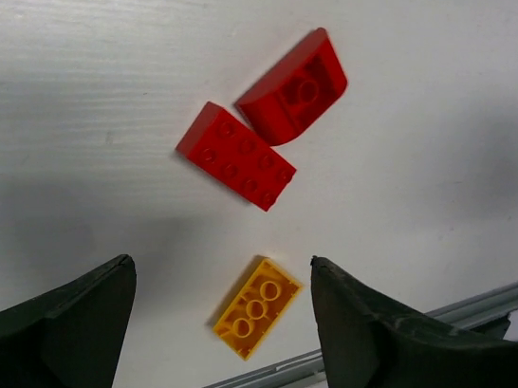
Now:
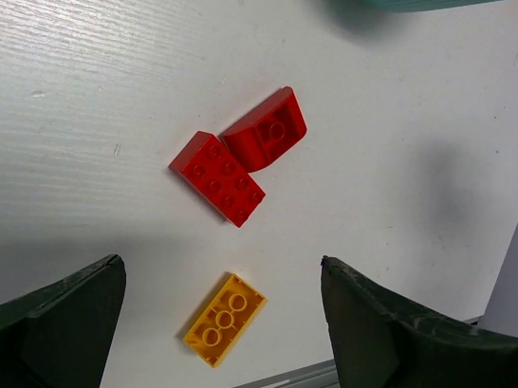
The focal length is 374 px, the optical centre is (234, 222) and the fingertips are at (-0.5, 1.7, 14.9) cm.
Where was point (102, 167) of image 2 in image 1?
[96, 160]
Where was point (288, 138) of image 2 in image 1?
[323, 97]
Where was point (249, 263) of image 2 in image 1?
[284, 244]
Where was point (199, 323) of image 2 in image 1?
[230, 311]
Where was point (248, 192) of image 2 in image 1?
[273, 171]
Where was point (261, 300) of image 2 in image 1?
[296, 289]
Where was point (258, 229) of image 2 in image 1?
[292, 205]
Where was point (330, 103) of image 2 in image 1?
[380, 41]
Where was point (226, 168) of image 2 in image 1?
[243, 146]
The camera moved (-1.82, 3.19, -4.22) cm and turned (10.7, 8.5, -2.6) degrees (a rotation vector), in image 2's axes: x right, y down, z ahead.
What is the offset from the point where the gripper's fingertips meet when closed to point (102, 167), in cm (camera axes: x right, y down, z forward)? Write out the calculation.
In image 1: (96, 160)
Lens distortion: small
Corrected for the turn = (96, 160) rotated by (-10.7, -8.5, 2.6) degrees = (33, 221)
Parallax in x = 33 - 102 = -69 px
Pixels from centre = 33 - 234 = -201 px
Depth = (focal length · move right - pixels from centre · move ahead) / parallax = (374 · (-1.82) - (-201) · (-4.22)) / (-69) = (-680.68 - 848.22) / (-69) = -1528.9 / (-69) = 22.2 cm
Right of the camera = (x - centre x) · depth / focal length = (102 - 234) · 22.2 / 374 = -7.8 cm
Down from the camera = (y - centre y) · depth / focal length = (167 - 222) · 22.2 / 374 = -3.3 cm
Offset = (right, down, depth) - fingertips = (-7.8, -3.3, 22.2) - (-0.5, 1.7, 14.9) = (-7.3, -5.0, 7.3) cm
Is that point where the fingertips would close? no
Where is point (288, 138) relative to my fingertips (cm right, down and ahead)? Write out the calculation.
In image 1: (323, 97)
Lens distortion: small
Corrected for the turn = (323, 97) rotated by (-10.7, -8.5, 2.6) degrees = (267, 176)
Parallax in y = 176 - 138 = 38 px
Pixels from centre = 176 - 222 = -46 px
Depth = (focal length · move down - pixels from centre · move ahead) / parallax = (374 · 3.19 - (-46) · (-4.22)) / 38 = (1193.06 - 194.12) / 38 = 998.94 / 38 = 26.3 cm
Right of the camera = (x - centre x) · depth / focal length = (288 - 234) · 26.3 / 374 = 3.8 cm
Down from the camera = (y - centre y) · depth / focal length = (138 - 222) · 26.3 / 374 = -5.9 cm
Offset = (right, down, depth) - fingertips = (3.8, -5.9, 26.3) - (-0.5, 1.7, 14.9) = (4.3, -7.6, 11.4) cm
Is that point where the fingertips would close? no
